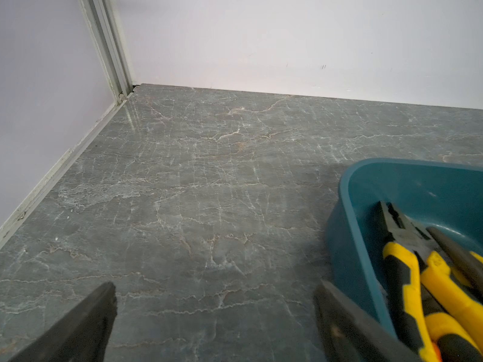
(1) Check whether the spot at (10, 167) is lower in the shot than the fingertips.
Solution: No
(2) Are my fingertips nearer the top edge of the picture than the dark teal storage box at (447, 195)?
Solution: No
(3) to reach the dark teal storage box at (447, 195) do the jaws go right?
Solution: Yes
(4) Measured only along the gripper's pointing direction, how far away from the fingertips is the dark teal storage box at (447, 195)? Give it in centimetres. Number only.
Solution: 9.6
